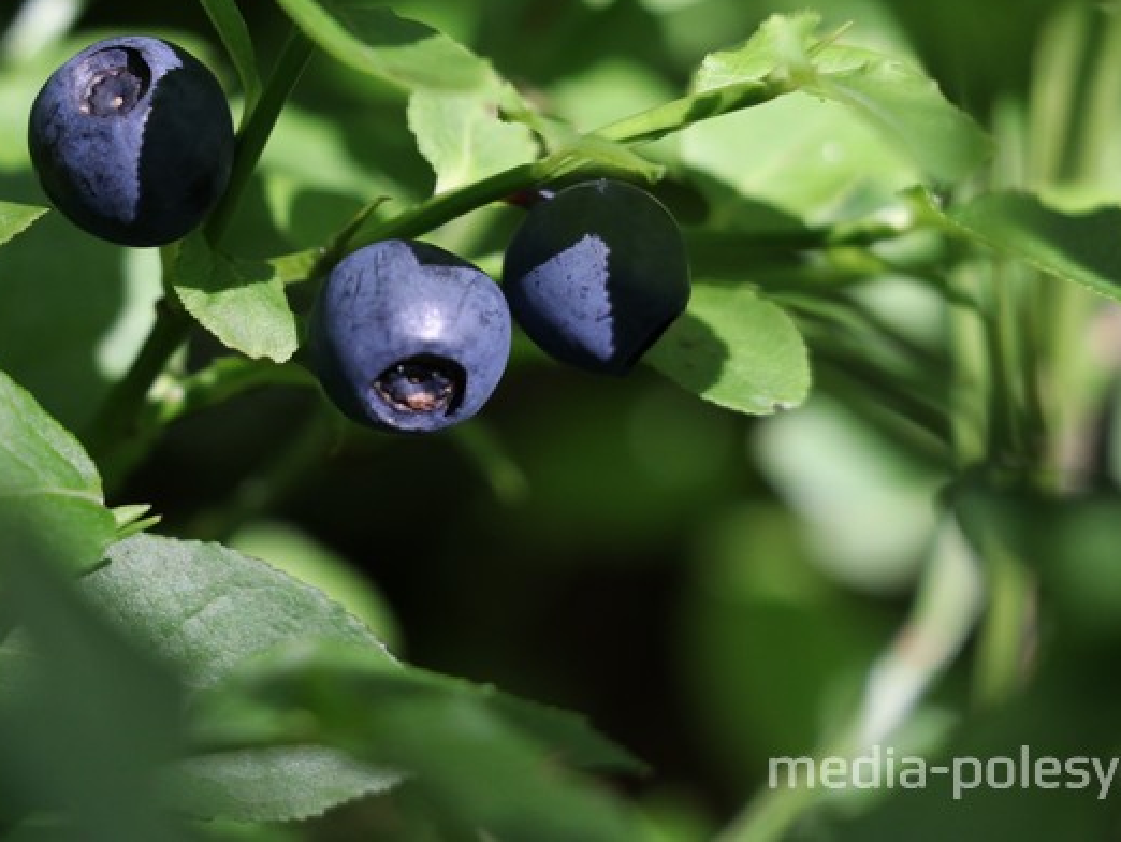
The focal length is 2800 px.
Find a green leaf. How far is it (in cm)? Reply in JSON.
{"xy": [452, 742], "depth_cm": 9.0}
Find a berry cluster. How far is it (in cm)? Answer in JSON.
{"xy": [376, 295], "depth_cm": 11.3}
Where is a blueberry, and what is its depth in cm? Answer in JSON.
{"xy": [132, 140], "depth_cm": 11.2}
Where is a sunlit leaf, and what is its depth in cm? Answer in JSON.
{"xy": [383, 44], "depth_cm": 10.3}
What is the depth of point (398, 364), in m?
0.11
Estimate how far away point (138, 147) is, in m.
0.11
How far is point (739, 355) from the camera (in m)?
0.12
